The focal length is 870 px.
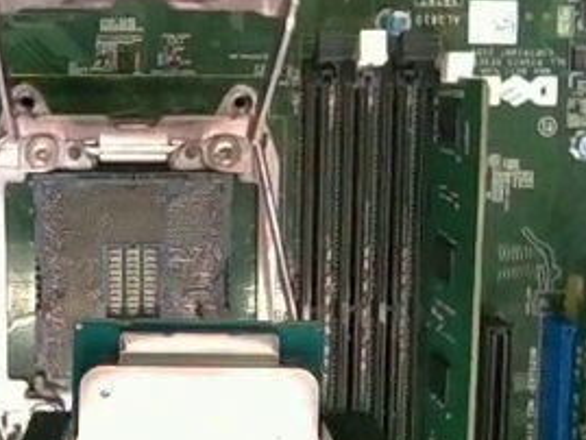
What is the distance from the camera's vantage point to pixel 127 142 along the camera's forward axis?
214 mm

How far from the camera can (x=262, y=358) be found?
15.9cm

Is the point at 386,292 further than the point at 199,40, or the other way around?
the point at 386,292

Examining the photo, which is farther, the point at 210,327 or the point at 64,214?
the point at 64,214

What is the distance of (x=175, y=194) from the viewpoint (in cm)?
22.3

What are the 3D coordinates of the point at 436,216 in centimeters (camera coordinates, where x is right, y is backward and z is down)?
(3.6, -23.0, -0.1)

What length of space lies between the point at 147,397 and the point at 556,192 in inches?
5.53

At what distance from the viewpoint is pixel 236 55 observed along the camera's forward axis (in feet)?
0.731

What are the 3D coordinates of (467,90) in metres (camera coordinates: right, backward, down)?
(0.040, -0.210, -0.031)

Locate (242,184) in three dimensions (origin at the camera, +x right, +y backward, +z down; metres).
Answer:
(-0.013, -0.228, -0.010)

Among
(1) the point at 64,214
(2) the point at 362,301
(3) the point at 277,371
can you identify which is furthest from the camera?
(2) the point at 362,301

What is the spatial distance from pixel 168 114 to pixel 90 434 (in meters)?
0.095

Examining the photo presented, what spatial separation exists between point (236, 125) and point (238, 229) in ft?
0.091

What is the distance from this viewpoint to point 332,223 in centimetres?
23.5

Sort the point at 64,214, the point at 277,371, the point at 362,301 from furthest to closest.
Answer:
the point at 362,301
the point at 64,214
the point at 277,371

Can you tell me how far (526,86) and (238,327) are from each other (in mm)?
121

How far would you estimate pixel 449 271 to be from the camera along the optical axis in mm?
224

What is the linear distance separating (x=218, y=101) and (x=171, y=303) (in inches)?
2.15

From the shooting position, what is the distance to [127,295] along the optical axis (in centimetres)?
22.6

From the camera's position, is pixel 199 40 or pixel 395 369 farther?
pixel 395 369

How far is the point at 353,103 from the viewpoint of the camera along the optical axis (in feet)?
0.744

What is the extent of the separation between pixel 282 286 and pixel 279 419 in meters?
0.081

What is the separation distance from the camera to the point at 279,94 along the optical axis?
8.94 inches
